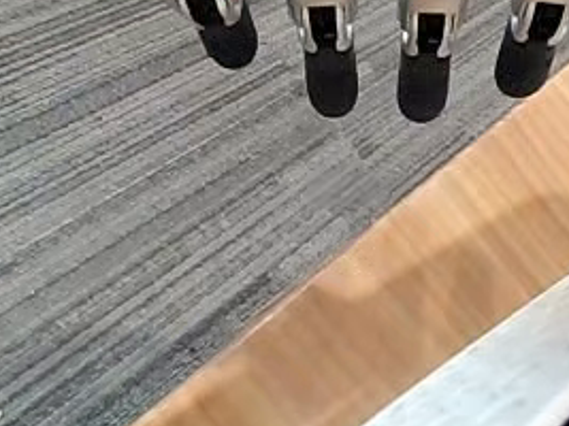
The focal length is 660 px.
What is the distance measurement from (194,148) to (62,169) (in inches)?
4.48

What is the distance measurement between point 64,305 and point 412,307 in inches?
15.81

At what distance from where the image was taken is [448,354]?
212 millimetres

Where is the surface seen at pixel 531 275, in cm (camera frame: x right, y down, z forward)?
(9.1, 2.3, 23.2)

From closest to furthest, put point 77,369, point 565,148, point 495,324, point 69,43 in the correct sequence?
point 495,324
point 565,148
point 77,369
point 69,43

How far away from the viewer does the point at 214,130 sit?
65.4 cm

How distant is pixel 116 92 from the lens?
63.4 cm

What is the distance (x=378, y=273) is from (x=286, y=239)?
0.422 m

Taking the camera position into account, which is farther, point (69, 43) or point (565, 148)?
point (69, 43)

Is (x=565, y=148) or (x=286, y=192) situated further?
(x=286, y=192)

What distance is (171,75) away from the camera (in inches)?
25.98

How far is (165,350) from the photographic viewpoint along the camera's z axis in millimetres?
566

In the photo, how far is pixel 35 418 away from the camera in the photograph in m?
0.520

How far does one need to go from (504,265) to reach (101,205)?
1.408ft

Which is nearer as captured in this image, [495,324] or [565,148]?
[495,324]

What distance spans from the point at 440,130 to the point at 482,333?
56.6 centimetres

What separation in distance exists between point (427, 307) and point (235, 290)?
15.66 inches

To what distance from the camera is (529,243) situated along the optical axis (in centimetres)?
23.7

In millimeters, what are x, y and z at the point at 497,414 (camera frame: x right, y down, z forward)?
(38, 36, 115)

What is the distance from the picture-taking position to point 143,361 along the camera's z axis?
22.00 inches

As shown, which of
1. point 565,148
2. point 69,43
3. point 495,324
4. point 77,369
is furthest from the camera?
point 69,43

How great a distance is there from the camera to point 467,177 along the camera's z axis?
0.784 feet

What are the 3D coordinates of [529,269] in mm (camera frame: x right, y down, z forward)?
(90, 21, 233)
